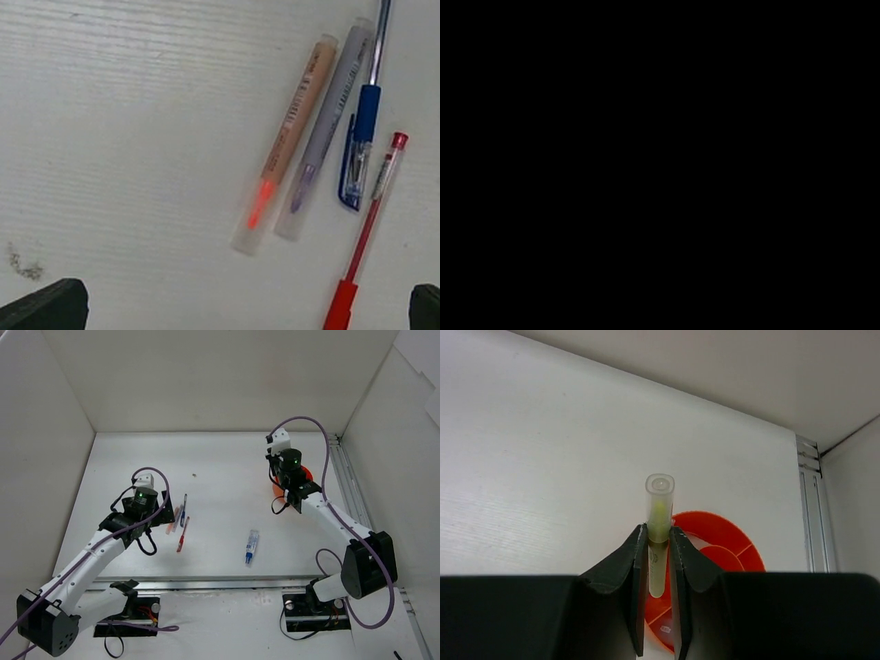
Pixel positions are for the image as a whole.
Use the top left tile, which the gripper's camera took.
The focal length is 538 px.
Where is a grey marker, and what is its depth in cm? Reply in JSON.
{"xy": [327, 122], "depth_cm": 27.6}
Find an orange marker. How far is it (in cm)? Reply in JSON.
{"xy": [285, 147], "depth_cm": 27.4}
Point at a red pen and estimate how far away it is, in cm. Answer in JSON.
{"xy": [358, 262], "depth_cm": 28.7}
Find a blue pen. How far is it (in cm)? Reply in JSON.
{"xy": [370, 86], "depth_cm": 27.6}
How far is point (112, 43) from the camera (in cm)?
26.4
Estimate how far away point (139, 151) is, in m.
0.270
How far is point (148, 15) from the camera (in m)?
0.265
